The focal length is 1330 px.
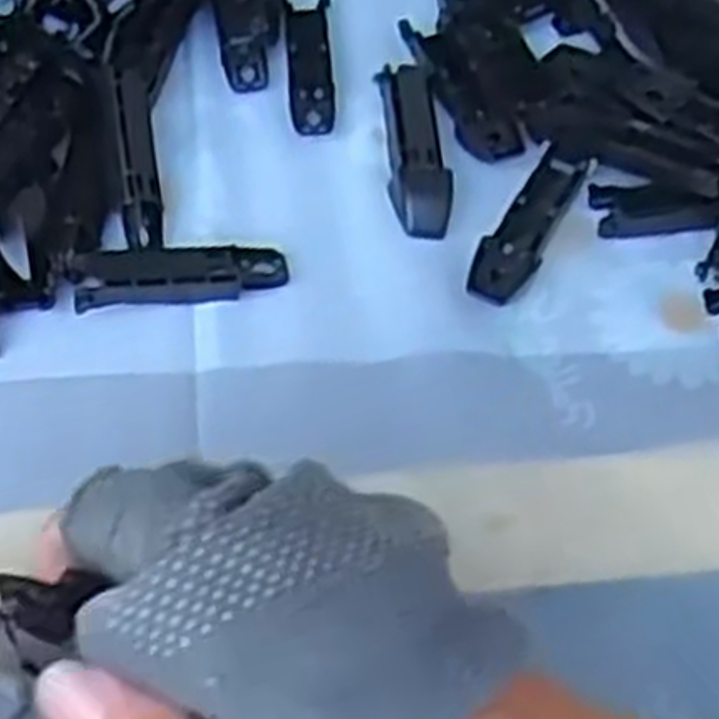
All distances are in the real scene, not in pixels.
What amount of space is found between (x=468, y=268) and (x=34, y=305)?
0.133 m

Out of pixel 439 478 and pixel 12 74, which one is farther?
pixel 12 74

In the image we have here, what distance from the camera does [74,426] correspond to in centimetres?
38.9

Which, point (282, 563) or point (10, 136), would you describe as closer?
point (282, 563)

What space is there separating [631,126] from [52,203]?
18.7 cm

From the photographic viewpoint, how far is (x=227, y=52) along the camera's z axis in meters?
0.461

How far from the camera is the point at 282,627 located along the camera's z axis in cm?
24.6

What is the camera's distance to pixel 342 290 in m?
0.410

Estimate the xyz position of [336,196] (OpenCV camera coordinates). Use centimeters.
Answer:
(-0.8, -5.3, 43.4)

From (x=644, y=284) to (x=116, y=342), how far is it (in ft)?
0.539

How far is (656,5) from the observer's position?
452 mm

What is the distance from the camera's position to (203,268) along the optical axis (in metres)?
0.404

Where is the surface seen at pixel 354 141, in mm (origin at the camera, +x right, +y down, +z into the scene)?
(-2, -73, 447)

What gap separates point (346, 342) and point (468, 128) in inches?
3.65

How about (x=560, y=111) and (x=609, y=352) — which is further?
(x=560, y=111)

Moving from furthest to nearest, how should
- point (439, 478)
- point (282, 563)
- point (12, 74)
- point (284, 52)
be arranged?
point (284, 52) > point (12, 74) > point (439, 478) > point (282, 563)

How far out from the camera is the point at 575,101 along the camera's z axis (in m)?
0.453

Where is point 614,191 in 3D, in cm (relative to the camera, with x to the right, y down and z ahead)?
(8.1, -5.4, 43.5)

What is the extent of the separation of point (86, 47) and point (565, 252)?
171mm

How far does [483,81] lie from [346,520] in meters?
0.231

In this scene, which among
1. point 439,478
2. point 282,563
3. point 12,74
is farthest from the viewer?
point 12,74

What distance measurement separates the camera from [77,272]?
1.306ft

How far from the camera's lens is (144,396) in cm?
39.3
